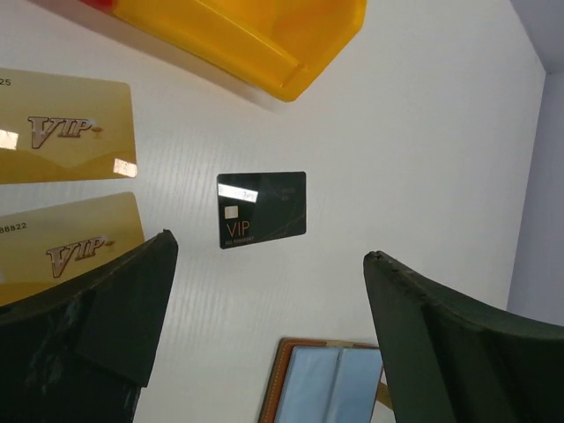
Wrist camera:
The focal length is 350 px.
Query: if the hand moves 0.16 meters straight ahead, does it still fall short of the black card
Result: no
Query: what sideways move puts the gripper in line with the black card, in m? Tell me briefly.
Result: Probably 0.011 meters to the left.
